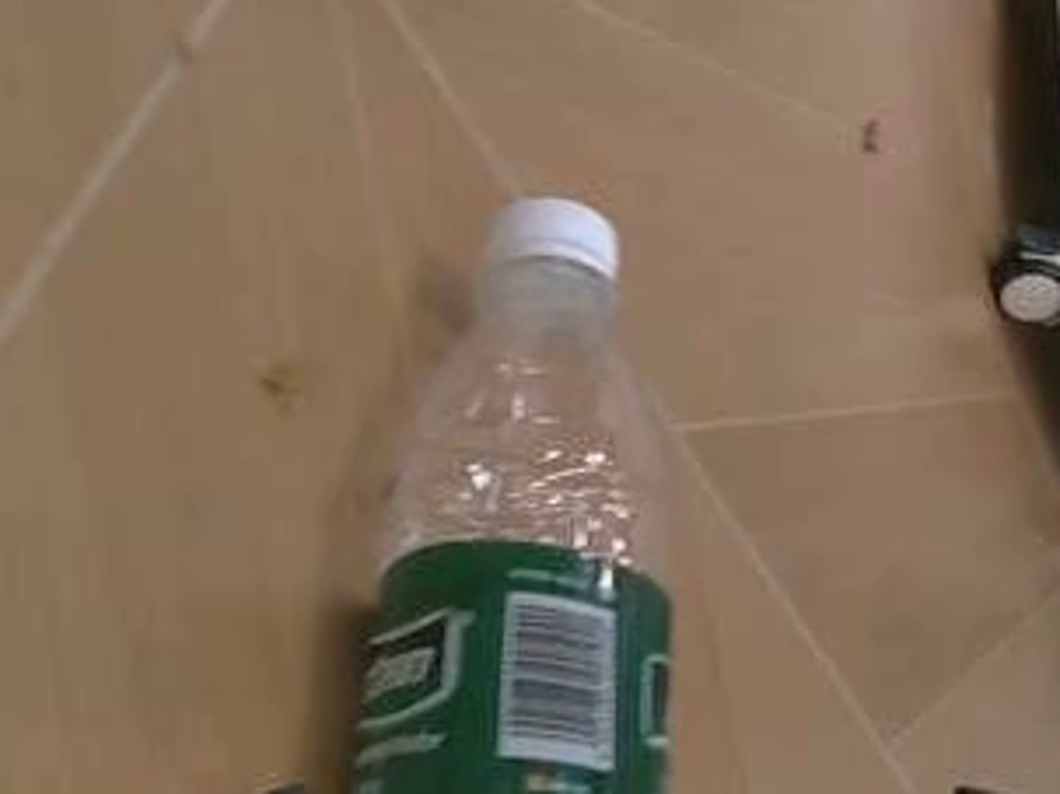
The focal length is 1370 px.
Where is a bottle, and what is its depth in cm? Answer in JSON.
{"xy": [509, 771], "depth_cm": 24.4}
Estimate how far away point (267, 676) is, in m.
0.264
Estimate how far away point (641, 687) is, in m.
0.265
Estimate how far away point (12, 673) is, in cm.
21.5
